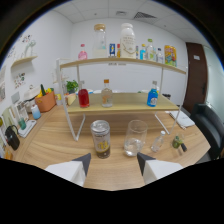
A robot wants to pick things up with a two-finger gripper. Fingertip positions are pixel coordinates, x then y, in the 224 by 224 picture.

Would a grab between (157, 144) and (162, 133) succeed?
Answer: Yes

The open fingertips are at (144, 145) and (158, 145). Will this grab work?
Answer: No

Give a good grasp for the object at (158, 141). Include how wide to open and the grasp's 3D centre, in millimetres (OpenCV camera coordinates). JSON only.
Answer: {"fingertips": [[154, 138], [166, 138]], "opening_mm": 51, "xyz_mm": [184, 100, 285]}

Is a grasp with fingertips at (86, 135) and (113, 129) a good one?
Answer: Yes

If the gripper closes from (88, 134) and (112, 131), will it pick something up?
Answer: Yes

